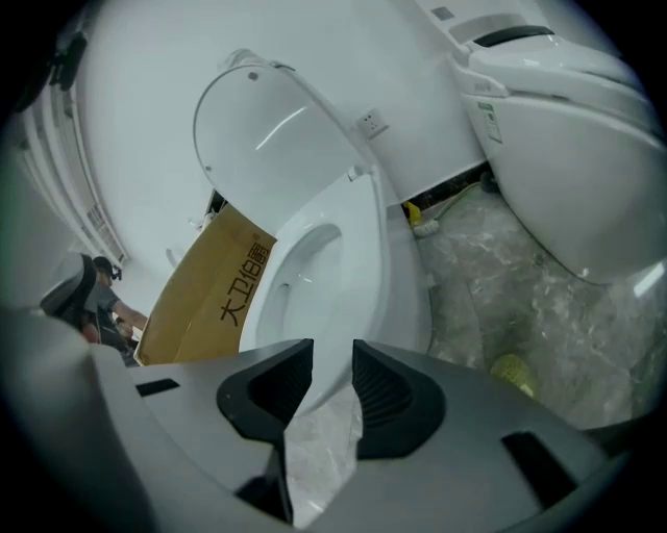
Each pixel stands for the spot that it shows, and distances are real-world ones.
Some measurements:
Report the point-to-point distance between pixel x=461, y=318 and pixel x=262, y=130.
68.8 centimetres

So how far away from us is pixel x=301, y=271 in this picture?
45.5 centimetres

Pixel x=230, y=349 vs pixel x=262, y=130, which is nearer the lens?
Pixel x=262, y=130

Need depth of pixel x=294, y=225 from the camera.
40.9 centimetres

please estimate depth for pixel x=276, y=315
38.5 centimetres

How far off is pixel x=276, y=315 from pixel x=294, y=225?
24.5 centimetres

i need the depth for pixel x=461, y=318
36.8 centimetres

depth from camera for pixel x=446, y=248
50.1 centimetres

